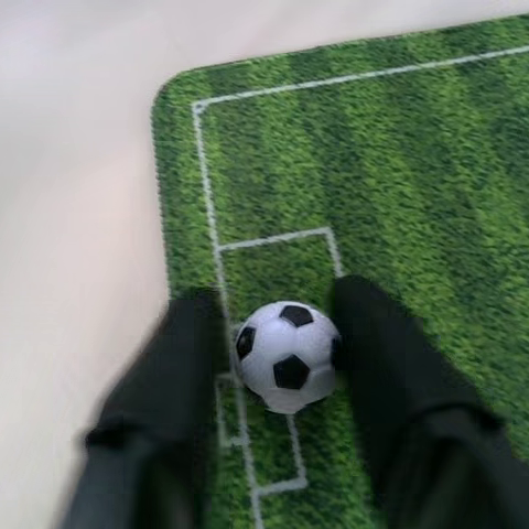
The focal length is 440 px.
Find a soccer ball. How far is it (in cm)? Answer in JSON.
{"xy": [288, 341], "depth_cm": 8.2}
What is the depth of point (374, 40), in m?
0.131
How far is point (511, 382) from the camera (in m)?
0.096
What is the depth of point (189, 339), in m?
0.074
